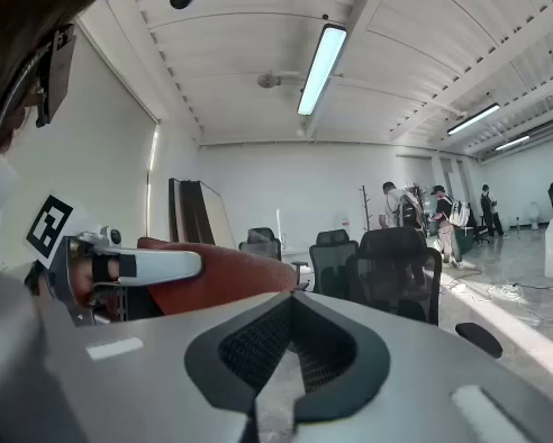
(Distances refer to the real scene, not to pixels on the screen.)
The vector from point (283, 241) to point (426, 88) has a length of 3.44 meters.
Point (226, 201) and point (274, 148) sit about 1.32 meters from each other.
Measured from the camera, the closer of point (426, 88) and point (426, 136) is point (426, 88).
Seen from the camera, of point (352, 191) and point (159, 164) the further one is point (352, 191).
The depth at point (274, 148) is 3.04 meters.
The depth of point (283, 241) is 2.93 meters.
